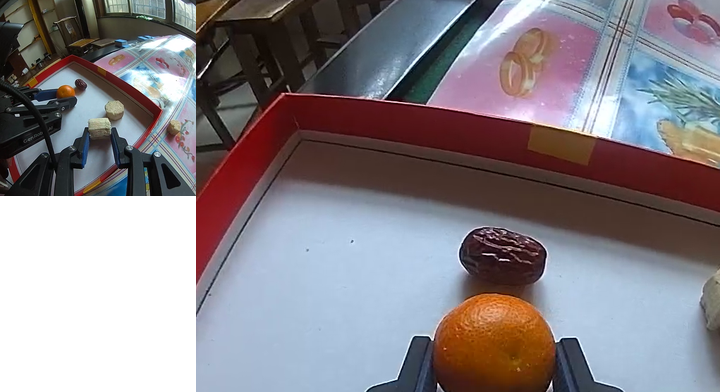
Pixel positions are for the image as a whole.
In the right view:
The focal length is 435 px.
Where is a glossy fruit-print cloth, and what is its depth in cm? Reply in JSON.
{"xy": [696, 71], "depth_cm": 23.1}
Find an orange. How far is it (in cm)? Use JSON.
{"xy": [495, 354], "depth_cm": 10.4}
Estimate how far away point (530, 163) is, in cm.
17.1
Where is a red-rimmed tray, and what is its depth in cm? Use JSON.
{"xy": [201, 212], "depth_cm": 14.1}
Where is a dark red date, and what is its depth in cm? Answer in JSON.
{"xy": [502, 255], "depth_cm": 13.8}
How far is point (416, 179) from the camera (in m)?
0.175
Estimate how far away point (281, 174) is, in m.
0.179
